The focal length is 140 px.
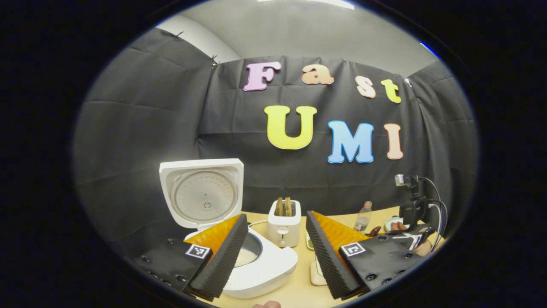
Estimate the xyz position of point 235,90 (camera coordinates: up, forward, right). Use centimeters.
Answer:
(57.6, 92.3, -30.4)

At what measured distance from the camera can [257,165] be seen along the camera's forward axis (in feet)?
2.985

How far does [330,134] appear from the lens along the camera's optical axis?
0.840m

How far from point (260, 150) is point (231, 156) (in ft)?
0.687

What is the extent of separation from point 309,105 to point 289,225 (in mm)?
822

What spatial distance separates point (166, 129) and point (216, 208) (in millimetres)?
663

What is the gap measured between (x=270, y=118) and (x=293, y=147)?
10.75 inches

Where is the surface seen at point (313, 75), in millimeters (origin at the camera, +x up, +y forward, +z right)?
(701, 846, 302)

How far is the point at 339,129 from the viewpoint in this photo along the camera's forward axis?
32.54 inches

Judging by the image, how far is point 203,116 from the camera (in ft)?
3.093

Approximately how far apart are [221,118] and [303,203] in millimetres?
920

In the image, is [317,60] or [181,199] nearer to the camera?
[181,199]

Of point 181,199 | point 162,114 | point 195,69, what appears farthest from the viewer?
point 195,69

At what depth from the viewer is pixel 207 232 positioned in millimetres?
92

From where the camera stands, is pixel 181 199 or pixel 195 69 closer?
pixel 181 199

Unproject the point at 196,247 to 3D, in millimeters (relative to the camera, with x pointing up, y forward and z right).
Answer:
(-73, 62, -55)

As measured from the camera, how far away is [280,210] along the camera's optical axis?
0.541 m

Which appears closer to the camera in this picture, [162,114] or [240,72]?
[162,114]

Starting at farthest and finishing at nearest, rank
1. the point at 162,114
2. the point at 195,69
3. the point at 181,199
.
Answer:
the point at 195,69
the point at 162,114
the point at 181,199

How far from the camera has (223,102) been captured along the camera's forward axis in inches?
36.64

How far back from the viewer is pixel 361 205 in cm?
79.5

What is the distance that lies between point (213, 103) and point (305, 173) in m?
0.926

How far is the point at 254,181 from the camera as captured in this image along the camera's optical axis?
0.917 metres
